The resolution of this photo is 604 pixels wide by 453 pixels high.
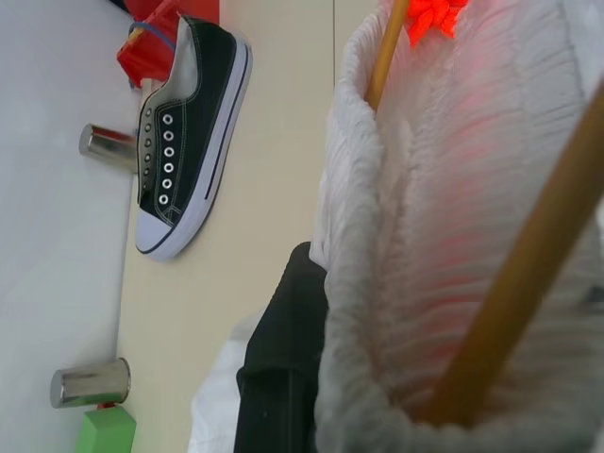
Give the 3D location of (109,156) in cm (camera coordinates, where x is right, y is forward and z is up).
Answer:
(-26.8, 51.8, 10.1)

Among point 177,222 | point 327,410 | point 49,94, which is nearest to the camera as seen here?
point 327,410

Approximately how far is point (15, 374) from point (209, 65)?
16.74 inches

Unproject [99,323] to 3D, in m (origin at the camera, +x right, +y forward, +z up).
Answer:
(-0.281, 0.515, -0.131)

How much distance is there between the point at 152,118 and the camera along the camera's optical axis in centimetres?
40.0

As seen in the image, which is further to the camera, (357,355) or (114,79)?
(114,79)

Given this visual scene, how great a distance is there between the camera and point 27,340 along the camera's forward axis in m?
0.45

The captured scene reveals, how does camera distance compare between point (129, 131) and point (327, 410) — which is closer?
point (327, 410)

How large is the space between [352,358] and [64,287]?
52.8cm

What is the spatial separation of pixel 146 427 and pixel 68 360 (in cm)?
14.4

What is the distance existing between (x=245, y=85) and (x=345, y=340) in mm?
384

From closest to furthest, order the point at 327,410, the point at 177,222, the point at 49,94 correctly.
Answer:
1. the point at 327,410
2. the point at 177,222
3. the point at 49,94

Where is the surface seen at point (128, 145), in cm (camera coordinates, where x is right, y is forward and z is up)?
(-24.4, 52.4, 11.7)

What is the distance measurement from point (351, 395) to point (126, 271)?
0.53 meters

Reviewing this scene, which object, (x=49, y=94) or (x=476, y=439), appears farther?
(x=49, y=94)

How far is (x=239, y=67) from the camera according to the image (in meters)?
0.40

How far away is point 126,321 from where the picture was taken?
509 millimetres

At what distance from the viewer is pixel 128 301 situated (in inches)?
20.25

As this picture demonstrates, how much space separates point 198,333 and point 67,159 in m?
0.32

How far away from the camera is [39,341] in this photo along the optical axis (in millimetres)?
461

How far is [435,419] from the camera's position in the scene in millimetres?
97

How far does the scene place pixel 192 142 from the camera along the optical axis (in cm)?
40.3

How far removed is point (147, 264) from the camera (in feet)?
1.62
